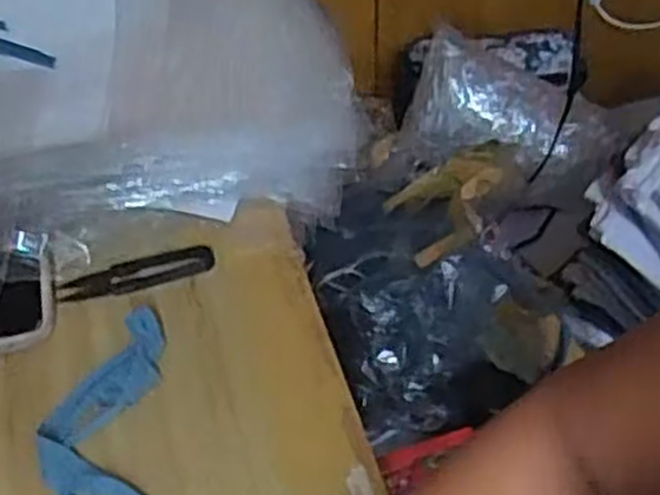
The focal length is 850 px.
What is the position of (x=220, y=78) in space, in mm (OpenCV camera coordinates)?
(-74, -114, 587)

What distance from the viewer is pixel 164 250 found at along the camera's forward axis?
56.1 centimetres

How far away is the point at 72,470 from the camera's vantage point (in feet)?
1.497

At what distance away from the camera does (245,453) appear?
1.566 ft

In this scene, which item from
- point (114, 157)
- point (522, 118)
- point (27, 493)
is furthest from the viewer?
point (522, 118)

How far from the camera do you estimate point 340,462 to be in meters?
0.466

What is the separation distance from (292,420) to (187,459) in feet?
0.206

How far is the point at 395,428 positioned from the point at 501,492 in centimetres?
56.9

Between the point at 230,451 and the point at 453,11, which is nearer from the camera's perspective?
the point at 230,451

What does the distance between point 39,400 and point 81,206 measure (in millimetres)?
130

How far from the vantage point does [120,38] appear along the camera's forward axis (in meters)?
0.602

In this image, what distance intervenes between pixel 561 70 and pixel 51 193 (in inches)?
30.85

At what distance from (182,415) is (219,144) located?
0.178 meters

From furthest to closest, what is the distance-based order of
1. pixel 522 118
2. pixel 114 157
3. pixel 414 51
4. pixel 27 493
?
pixel 414 51 → pixel 522 118 → pixel 114 157 → pixel 27 493

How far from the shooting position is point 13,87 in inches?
23.12

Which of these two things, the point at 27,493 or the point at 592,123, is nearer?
the point at 27,493

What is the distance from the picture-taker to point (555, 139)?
100.6 cm

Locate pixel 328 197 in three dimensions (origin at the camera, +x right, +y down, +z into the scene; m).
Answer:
(-0.001, -0.035, 0.599)

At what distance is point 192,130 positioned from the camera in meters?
0.557

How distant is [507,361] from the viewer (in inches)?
31.75

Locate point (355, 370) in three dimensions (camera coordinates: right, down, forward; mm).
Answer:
(27, 129, 890)

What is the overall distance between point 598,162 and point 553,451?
0.745m
